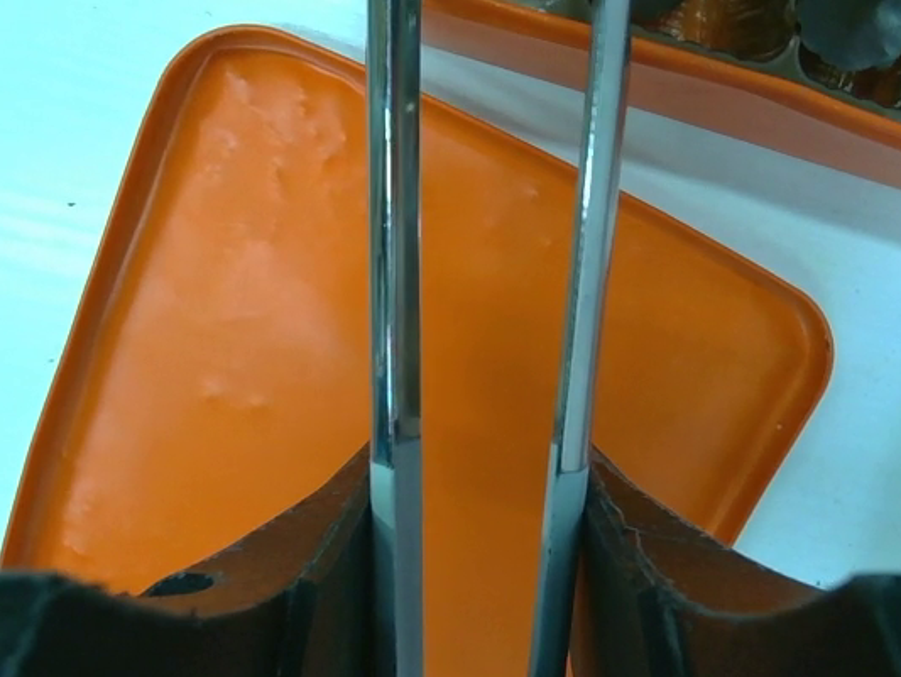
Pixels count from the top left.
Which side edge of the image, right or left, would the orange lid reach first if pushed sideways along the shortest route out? Left.
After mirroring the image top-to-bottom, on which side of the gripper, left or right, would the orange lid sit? Left.
